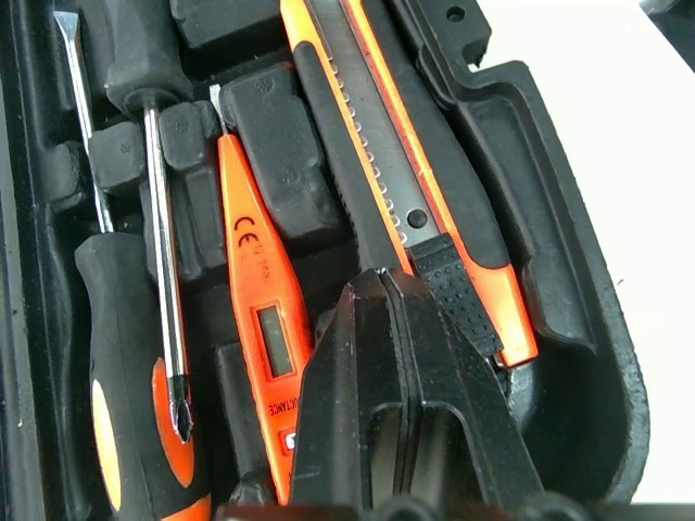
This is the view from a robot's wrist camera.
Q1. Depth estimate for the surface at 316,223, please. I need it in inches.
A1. 4.5 in

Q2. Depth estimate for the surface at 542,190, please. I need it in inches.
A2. 3.9 in

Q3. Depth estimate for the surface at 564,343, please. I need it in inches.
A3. 3.8 in

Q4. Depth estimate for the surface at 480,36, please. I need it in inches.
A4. 4.2 in

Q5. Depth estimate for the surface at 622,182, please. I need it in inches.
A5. 4.8 in

